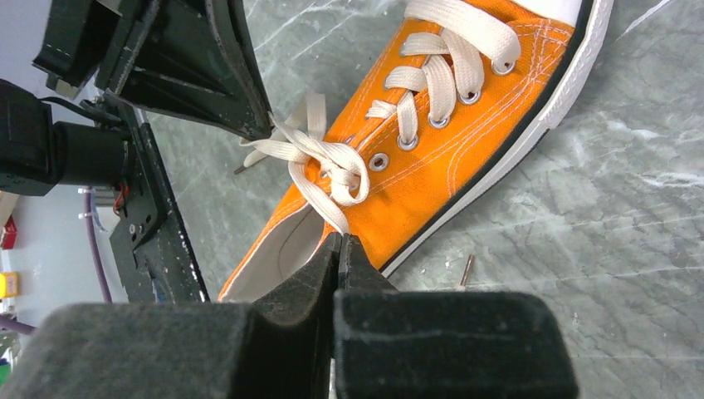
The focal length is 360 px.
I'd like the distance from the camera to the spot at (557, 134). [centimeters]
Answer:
roughly 17.0 centimeters
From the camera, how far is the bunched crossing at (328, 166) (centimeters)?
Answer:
roughly 16.0 centimeters
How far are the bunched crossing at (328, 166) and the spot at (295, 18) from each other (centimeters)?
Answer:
roughly 16.6 centimeters
